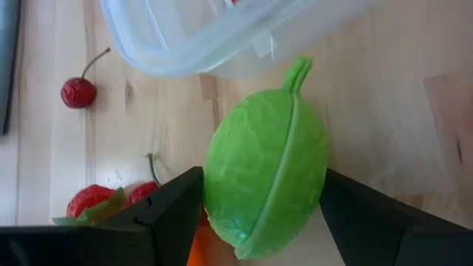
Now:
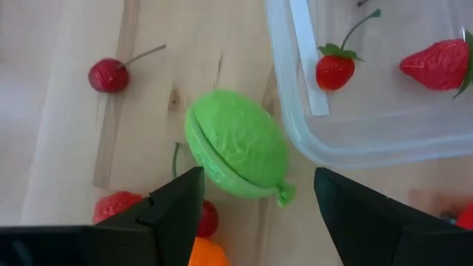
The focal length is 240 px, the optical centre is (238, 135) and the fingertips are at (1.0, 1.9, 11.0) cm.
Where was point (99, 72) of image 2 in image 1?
[64, 90]
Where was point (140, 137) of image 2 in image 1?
[110, 137]
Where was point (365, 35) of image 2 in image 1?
out of view
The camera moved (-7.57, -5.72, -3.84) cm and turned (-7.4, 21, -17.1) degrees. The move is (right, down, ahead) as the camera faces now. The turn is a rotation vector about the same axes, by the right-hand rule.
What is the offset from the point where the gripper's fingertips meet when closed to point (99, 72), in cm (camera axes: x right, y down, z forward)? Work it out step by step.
Match in image 1: (64, 90)
Lens distortion: small
Without the rotation = (64, 90) rotated by (7.4, -21, 17.1) degrees = (-105, -69)
Parallax in x = -105 - 99 = -204 px
Pixels from centre = -105 - 238 = -343 px
Depth = (focal length * move right - pixels from centre * move ahead) / parallax = (240 * (-7.57) - (-343) * (-3.84)) / (-204) = (-1816.8 - 1317.12) / (-204) = -3133.92 / (-204) = 15.4 cm
Right of the camera = (x - centre x) * depth / focal length = (99 - 238) * 15.4 / 240 = -8.9 cm
Down from the camera = (y - centre y) * depth / focal length = (72 - 135) * 15.4 / 240 = -4.0 cm
Offset = (right, down, depth) - fingertips = (-8.9, -4.0, 15.4) - (1.0, 1.9, 11.0) = (-9.9, -5.9, 4.4) cm
Between the fingers? no
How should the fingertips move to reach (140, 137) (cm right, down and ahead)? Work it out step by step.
Match in image 1: (110, 137)
Lens distortion: small
Without the rotation = (110, 137) rotated by (7.4, -21, 17.1) degrees = (-29, 33)
Parallax in x = -29 - 140 = -169 px
Pixels from centre = -29 - 238 = -267 px
Depth = (focal length * move right - pixels from centre * move ahead) / parallax = (240 * (-7.57) - (-267) * (-3.84)) / (-169) = (-1816.8 - 1025.28) / (-169) = -2842.08 / (-169) = 16.8 cm
Right of the camera = (x - centre x) * depth / focal length = (140 - 238) * 16.8 / 240 = -6.9 cm
Down from the camera = (y - centre y) * depth / focal length = (137 - 135) * 16.8 / 240 = 0.1 cm
Offset = (right, down, depth) - fingertips = (-6.9, 0.1, 16.8) - (1.0, 1.9, 11.0) = (-7.9, -1.8, 5.8) cm
Between the fingers? no
